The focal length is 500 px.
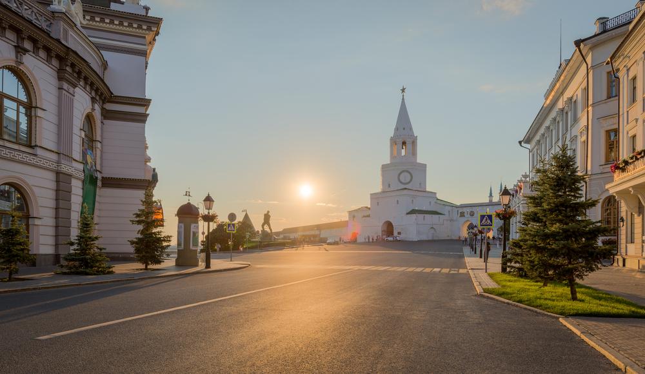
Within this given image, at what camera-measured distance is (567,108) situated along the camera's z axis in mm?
39250

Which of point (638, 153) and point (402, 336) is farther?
point (638, 153)

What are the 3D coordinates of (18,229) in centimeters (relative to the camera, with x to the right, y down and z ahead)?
(-985, 137, 1605)

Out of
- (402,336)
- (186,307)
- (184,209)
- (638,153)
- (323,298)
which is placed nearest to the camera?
(402,336)

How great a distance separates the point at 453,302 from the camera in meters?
12.2

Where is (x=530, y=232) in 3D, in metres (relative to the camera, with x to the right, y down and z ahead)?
(5.41, 1.18, 12.89)

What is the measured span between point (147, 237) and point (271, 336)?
16807 mm

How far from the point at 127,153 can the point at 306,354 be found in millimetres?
27529

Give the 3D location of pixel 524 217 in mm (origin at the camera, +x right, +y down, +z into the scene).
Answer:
(6164, 934, 15109)

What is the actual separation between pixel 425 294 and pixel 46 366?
1031 centimetres

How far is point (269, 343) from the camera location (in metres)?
7.08

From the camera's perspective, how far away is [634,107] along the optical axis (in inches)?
996

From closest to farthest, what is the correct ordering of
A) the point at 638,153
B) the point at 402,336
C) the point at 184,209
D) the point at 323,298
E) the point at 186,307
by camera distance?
the point at 402,336, the point at 186,307, the point at 323,298, the point at 638,153, the point at 184,209

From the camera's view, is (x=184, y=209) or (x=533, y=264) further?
(x=184, y=209)

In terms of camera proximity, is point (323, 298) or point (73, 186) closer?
point (323, 298)

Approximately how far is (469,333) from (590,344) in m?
1.78

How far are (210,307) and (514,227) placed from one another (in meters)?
65.8

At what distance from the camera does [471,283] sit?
17.8 meters

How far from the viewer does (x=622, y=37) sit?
2964 centimetres

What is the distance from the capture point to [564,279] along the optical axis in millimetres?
12328

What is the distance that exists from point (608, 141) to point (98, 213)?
31.2m

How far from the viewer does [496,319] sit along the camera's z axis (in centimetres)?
973

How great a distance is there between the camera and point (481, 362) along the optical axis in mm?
6301
